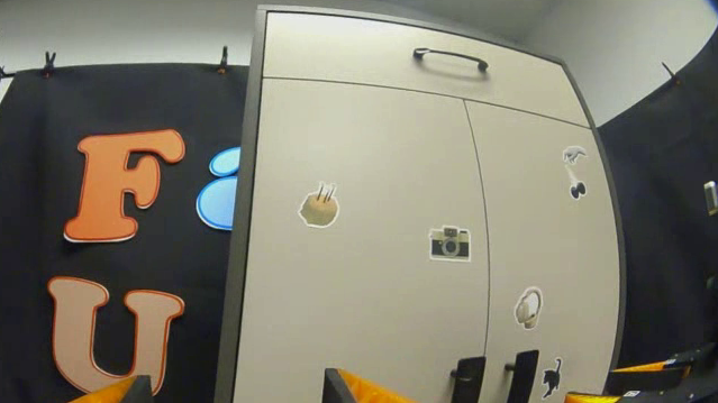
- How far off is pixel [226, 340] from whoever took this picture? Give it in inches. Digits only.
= 11.5
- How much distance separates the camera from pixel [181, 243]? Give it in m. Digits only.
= 0.705
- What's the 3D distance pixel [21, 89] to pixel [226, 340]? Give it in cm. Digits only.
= 107.7
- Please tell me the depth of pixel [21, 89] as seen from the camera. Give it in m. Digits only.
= 0.665
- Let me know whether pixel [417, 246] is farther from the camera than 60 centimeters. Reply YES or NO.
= NO
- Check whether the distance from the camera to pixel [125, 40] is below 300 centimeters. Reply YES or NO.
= YES
